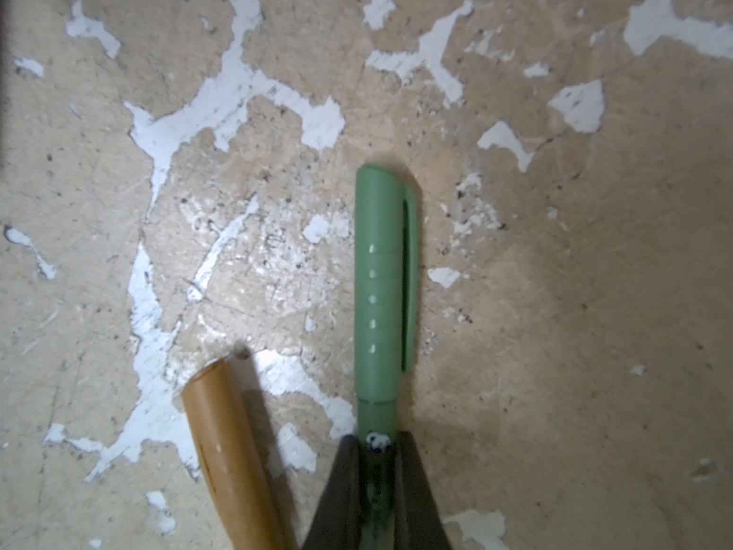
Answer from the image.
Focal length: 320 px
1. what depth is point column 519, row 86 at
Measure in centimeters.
9 centimeters
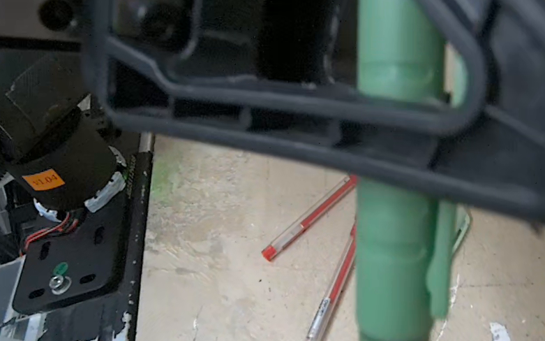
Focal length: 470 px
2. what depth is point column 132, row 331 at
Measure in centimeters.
34 centimeters
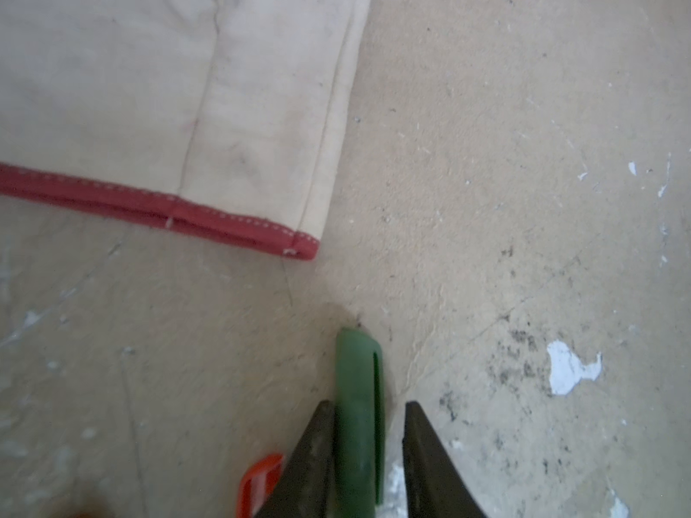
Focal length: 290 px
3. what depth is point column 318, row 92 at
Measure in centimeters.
10 centimeters
